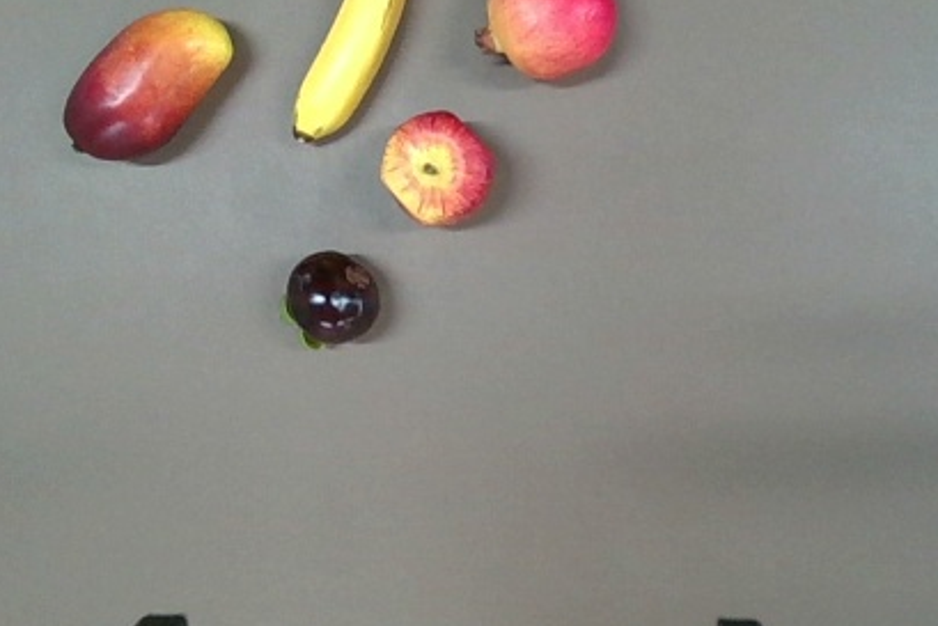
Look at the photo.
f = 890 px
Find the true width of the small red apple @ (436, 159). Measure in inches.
2.7 inches
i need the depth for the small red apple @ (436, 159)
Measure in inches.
21.1 inches
